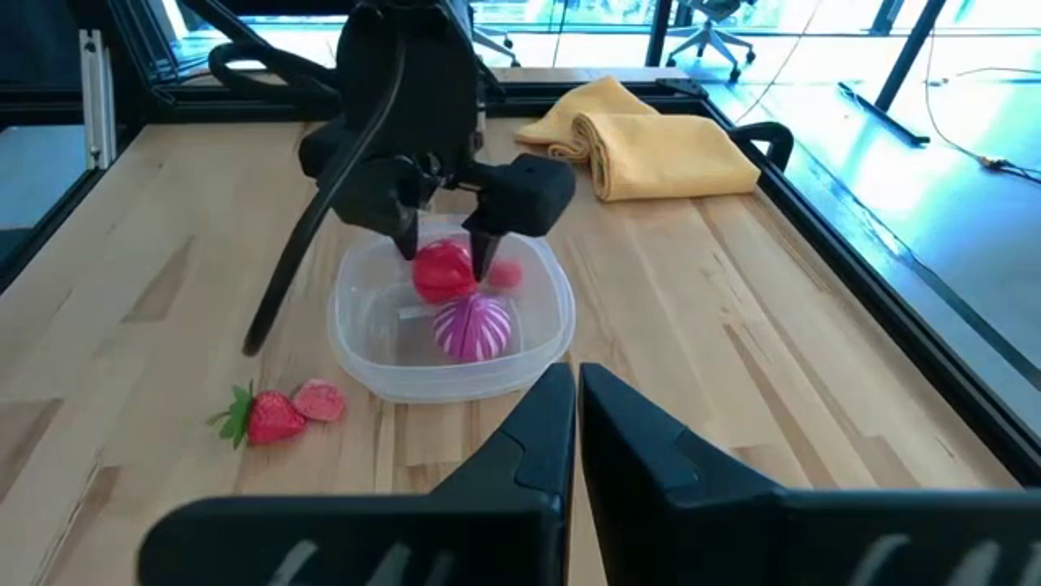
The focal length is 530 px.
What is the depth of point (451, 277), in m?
0.400
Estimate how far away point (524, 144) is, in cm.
66.9
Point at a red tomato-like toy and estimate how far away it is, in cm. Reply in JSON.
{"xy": [443, 266], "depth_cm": 40.0}
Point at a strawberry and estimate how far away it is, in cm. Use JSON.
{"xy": [265, 420], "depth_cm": 33.2}
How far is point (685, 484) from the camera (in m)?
0.060
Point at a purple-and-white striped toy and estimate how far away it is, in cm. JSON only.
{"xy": [472, 319], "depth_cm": 39.1}
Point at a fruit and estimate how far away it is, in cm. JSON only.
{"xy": [319, 404], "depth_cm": 35.2}
